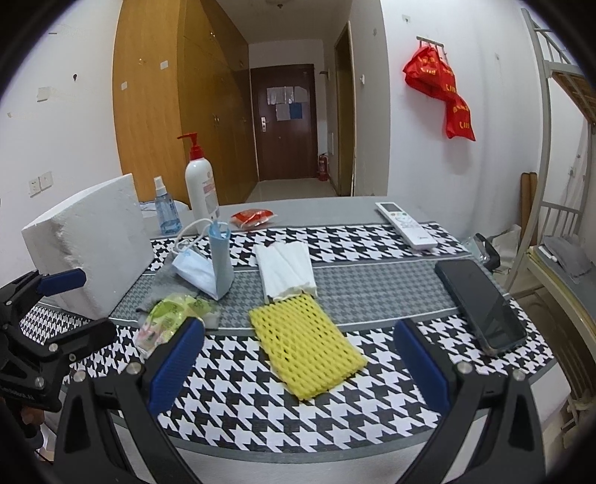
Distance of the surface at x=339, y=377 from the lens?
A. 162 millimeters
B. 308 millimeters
A. 162 millimeters
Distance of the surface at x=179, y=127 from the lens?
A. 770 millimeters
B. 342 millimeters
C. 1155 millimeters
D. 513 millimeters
C. 1155 millimeters
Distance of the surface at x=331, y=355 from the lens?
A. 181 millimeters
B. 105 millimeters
A. 181 millimeters
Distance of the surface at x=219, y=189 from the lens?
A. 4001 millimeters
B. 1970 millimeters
B. 1970 millimeters
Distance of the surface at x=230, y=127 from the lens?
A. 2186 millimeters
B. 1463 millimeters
A. 2186 millimeters
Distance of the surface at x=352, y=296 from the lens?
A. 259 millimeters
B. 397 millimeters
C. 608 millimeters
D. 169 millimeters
A. 259 millimeters
